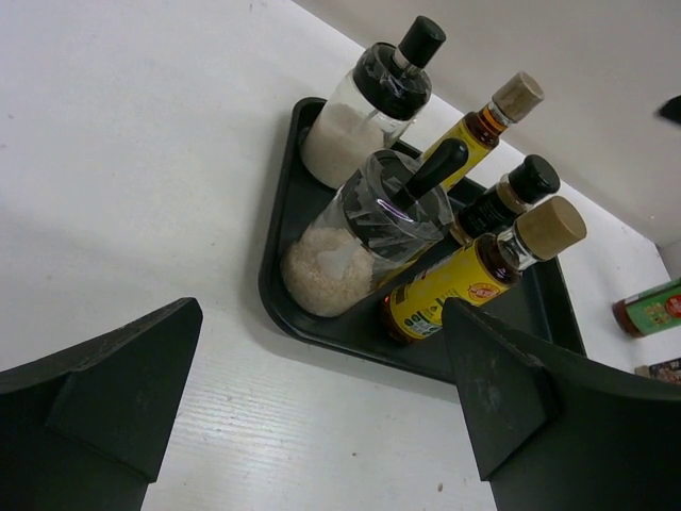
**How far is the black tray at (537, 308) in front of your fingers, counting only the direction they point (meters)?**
0.164m.

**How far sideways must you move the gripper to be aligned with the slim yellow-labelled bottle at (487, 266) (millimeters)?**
98mm to the right.

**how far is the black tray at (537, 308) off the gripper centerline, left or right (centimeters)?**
22.8cm to the right.

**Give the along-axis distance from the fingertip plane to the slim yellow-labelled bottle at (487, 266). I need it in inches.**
2.9in.

